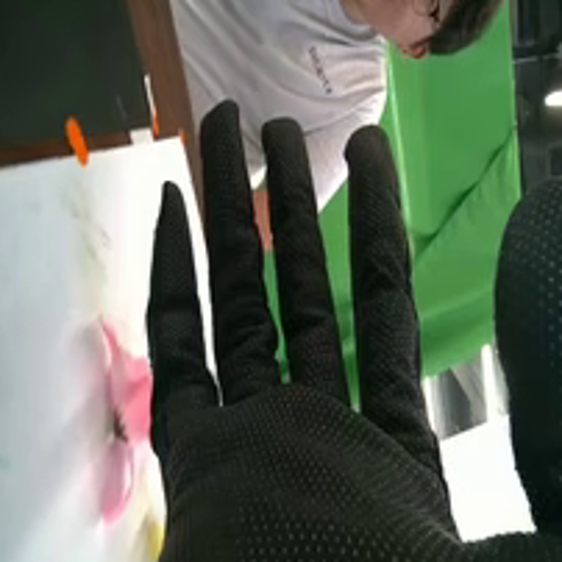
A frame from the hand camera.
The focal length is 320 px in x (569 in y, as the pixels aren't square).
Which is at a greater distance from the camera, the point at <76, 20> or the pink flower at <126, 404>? The more distant is the point at <76, 20>.
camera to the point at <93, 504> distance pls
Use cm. Maybe 18.4 cm.
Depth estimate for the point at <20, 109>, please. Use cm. It's 17.7 cm away.
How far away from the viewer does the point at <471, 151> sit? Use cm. Somewhere near 122.5 cm.
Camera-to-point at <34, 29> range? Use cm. 19.3 cm, roughly.
